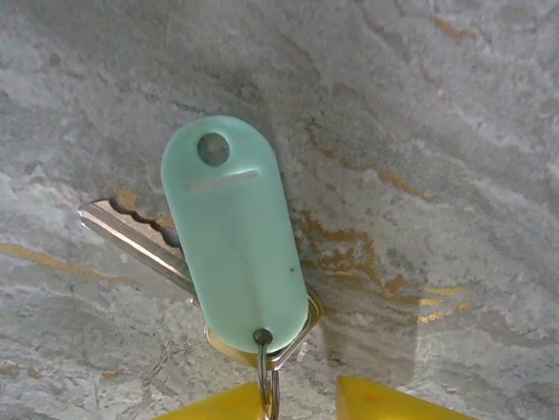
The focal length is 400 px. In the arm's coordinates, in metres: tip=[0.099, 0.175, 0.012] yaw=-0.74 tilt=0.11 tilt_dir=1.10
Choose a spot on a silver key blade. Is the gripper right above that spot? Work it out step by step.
Silver key blade: at (138, 235)
Going straight down, the gripper lands at: (305, 388)
Error right in the image ≈ -0.034 m
Error up in the image ≈ 0.040 m
Image right, in the arm's axes = (cos(yaw), sin(yaw)) = (cos(-0.74), sin(-0.74)) = (0.738, -0.674)
Image up, in the arm's axes = (-sin(yaw), cos(yaw)) = (0.674, 0.738)
Move = error right * image right + error up * image up = -0.034 * (0.738, -0.674) + 0.040 * (0.674, 0.738) = (0.002, 0.052) m
Goal = tip + move = (0.099, 0.175) + (0.002, 0.052) = (0.101, 0.227) m
Distance to move = sqrt(0.002^2 + 0.052^2) = 0.052 m
Lined up (within 0.02 m)? 0.052 >= 0.02, so no
